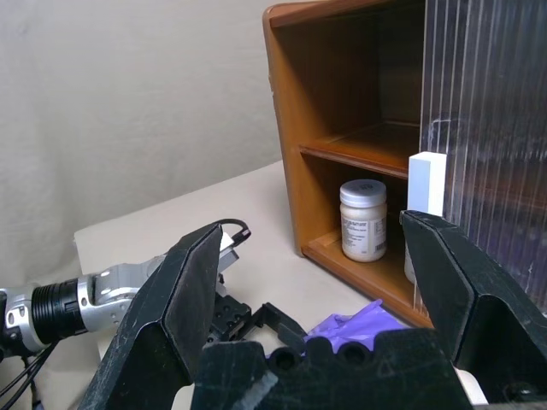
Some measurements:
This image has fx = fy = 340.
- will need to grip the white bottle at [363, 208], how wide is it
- 5.7 cm
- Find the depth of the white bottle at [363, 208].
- 42.9 cm
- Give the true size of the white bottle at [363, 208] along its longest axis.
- 11.1 cm
